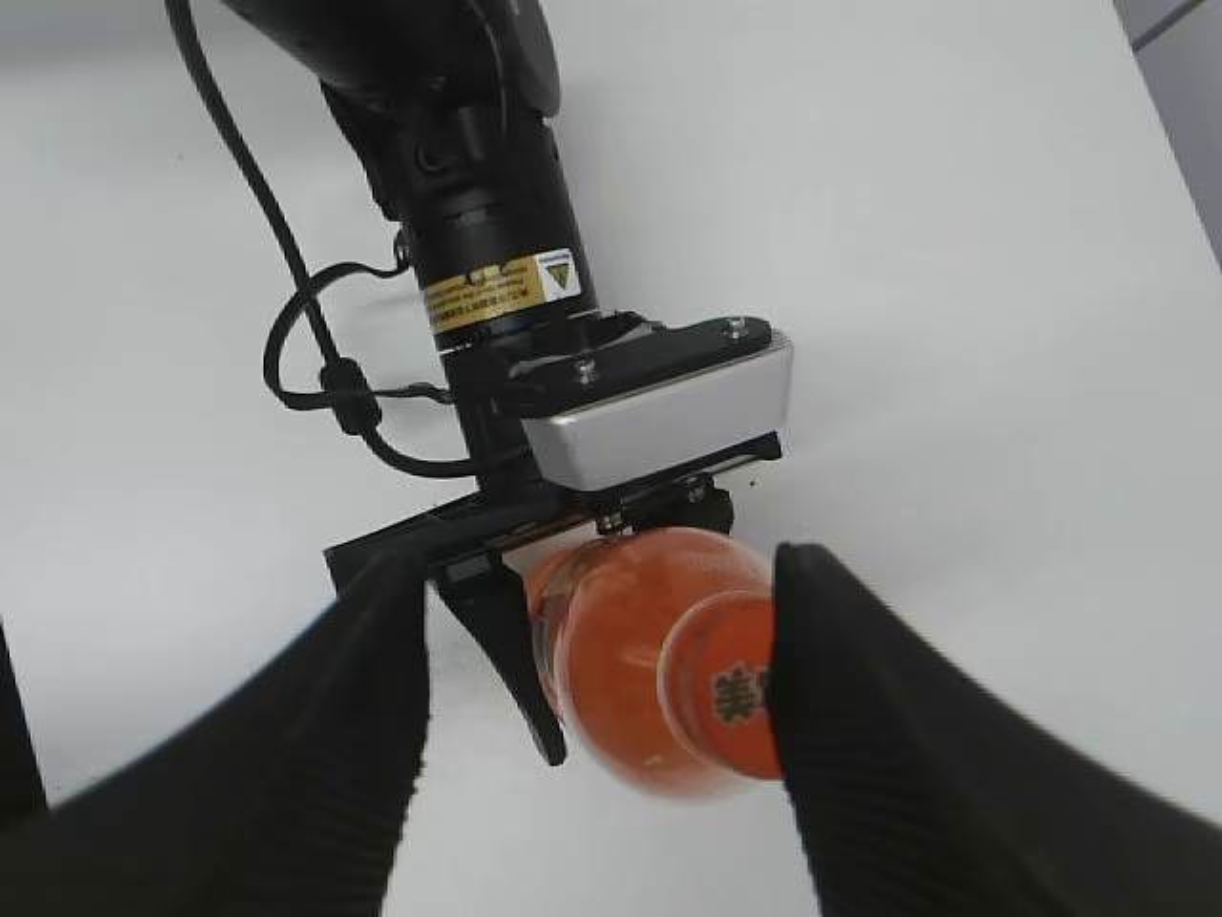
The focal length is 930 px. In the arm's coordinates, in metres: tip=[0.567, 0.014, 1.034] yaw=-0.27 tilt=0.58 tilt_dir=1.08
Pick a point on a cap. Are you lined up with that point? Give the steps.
Cap: at (718, 667)
Where the gripper would land: (529, 592)
Offset right in the picture ~ 0.021 m
Offset up in the picture ~ -0.008 m
Picture right, in the arm's axes = (cos(yaw), sin(yaw)) = (cos(-0.27), sin(-0.27)) = (0.964, -0.267)
Picture up, in the arm's axes = (-sin(yaw), cos(yaw)) = (0.267, 0.964)
Move = offset right * picture right + offset up * picture up = 0.021 * (0.964, -0.267) + (-0.008) * (0.267, 0.964) = (0.018, -0.013) m
Goal = tip + move = (0.567, 0.014) + (0.018, -0.013) = (0.585, 0.001) m
Length of the move = sqrt(0.018**2 + (-0.013)**2) = 0.022 m
Lined up (within 0.02 m)? 0.022 >= 0.02, so no
